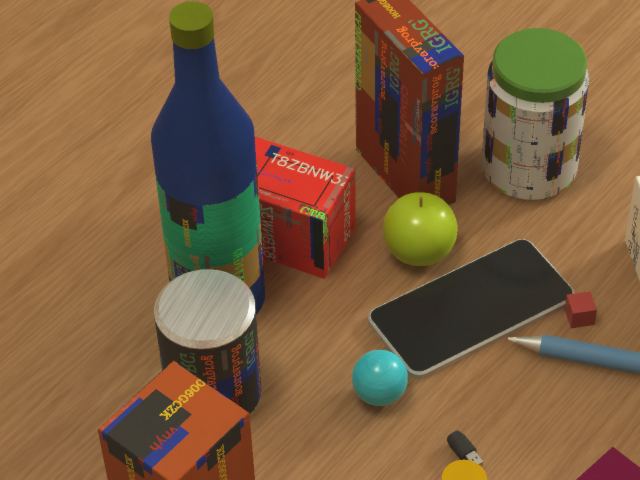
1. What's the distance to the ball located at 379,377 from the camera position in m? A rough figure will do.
1.3 m or so.
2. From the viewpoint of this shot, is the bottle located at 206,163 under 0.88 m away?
no
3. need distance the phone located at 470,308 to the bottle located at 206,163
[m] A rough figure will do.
About 0.3 m.
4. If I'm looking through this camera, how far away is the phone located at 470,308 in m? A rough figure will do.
Depth: 1.4 m.
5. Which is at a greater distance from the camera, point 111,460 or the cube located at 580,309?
It's the cube located at 580,309.
